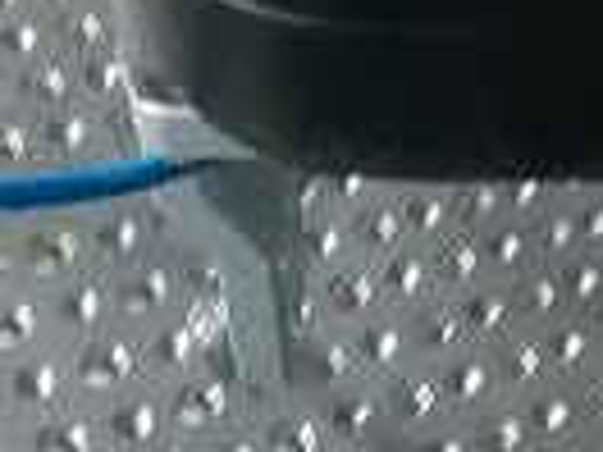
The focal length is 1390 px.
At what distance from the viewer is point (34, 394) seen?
0.271 meters

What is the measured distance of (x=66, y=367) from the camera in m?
0.276

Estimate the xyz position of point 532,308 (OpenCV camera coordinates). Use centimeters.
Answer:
(5.3, 1.9, 31.5)

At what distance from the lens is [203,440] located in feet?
0.900

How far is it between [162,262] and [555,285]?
0.092 meters

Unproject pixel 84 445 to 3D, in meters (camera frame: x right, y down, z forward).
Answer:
(-0.041, 0.042, 0.267)

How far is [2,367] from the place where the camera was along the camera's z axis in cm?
27.3

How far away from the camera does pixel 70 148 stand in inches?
12.09

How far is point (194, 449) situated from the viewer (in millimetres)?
273

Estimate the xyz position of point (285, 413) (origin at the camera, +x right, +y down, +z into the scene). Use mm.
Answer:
(-3, 38, 283)

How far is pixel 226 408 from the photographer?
280mm

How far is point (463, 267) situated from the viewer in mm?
316

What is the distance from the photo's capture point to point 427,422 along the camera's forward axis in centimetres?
28.9
